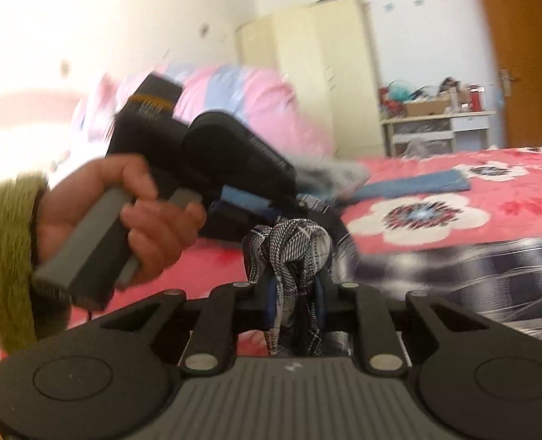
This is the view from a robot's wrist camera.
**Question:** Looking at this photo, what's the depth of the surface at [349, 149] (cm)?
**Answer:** It's roughly 217.3 cm from the lens.

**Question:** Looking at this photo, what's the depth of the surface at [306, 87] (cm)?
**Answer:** It's roughly 215.4 cm from the lens.

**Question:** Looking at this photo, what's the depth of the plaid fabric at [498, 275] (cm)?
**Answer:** It's roughly 20.4 cm from the lens.

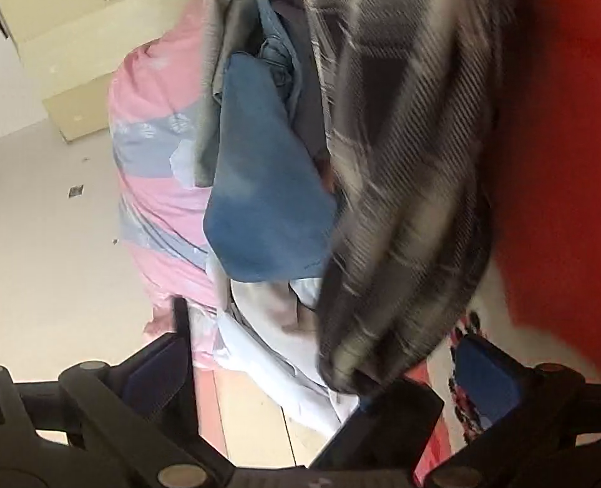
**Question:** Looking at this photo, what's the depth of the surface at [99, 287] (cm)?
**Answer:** It's roughly 207.7 cm from the lens.

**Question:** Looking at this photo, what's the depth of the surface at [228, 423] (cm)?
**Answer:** It's roughly 138.0 cm from the lens.

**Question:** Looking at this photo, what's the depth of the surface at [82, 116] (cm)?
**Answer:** It's roughly 228.4 cm from the lens.

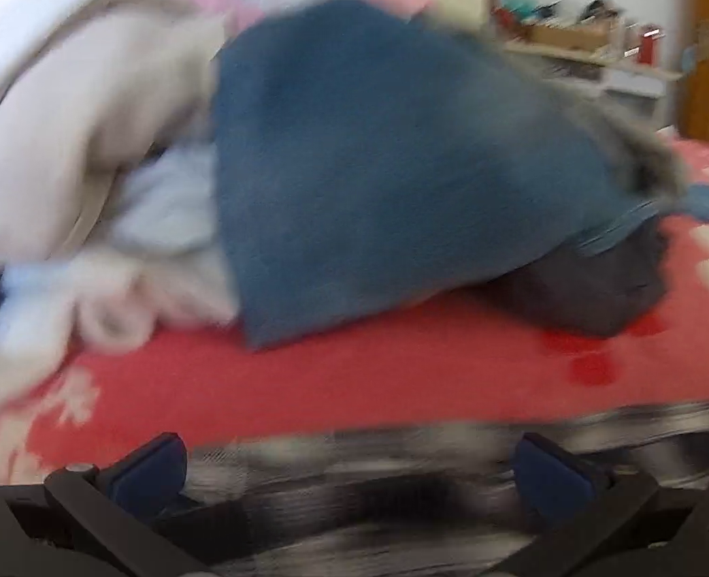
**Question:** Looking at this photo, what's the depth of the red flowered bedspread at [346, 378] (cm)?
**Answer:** It's roughly 24.8 cm from the lens.

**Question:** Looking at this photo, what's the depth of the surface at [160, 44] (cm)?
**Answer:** It's roughly 29.0 cm from the lens.

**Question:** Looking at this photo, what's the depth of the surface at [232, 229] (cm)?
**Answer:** It's roughly 26.7 cm from the lens.

